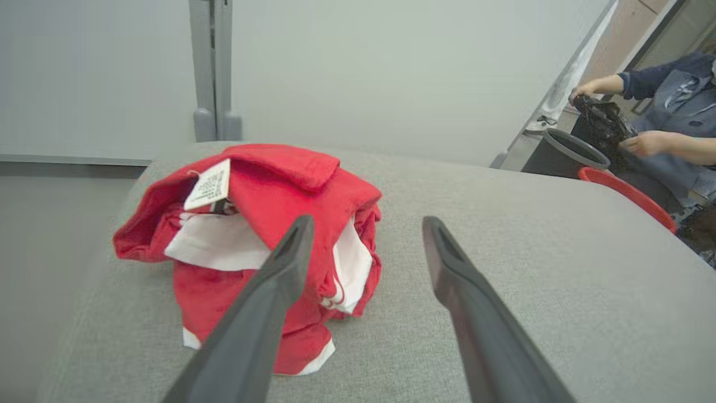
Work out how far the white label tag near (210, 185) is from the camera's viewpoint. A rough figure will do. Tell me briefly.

161 mm or so.

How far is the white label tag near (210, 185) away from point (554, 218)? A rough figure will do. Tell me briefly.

526 mm or so.

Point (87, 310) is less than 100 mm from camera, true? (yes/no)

No

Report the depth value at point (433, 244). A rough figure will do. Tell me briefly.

93 mm.

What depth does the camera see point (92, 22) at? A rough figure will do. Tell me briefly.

487 mm.

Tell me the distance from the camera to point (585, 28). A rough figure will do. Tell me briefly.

Looks like 759 mm.

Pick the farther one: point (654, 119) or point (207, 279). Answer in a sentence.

That's point (654, 119).

